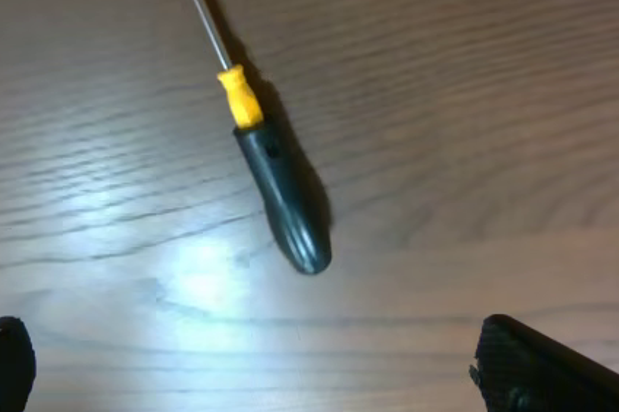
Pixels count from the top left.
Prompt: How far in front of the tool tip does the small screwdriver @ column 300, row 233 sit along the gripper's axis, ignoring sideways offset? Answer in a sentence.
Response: In the gripper's forward direction, the gap from the tips to the small screwdriver @ column 300, row 233 measures 0.103 metres.

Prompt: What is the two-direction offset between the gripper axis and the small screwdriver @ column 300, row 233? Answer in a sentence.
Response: The sideways and vertical offset from the gripper's axis to the small screwdriver @ column 300, row 233 is 0.023 metres to the right and 0.033 metres down.

